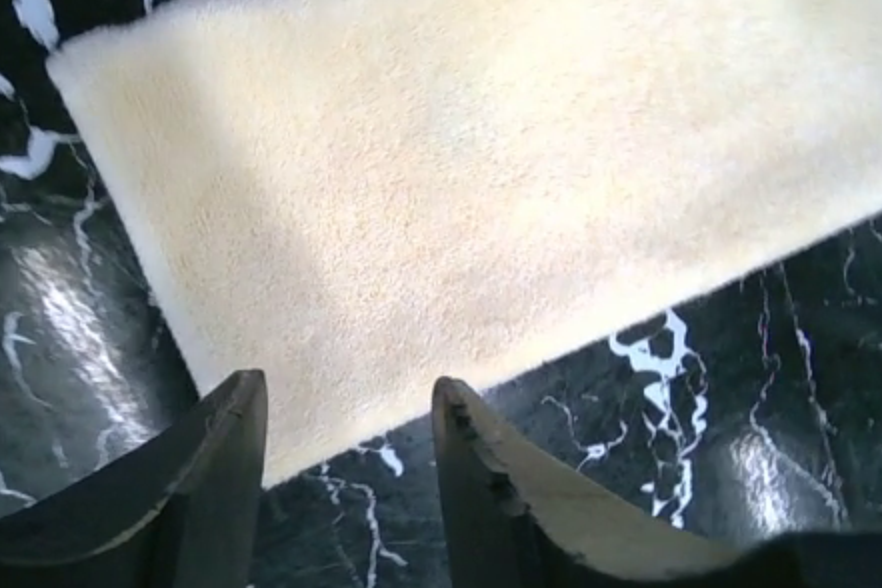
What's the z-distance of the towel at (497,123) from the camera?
Approx. 19.8 centimetres.

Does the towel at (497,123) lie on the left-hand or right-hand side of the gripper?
Right.

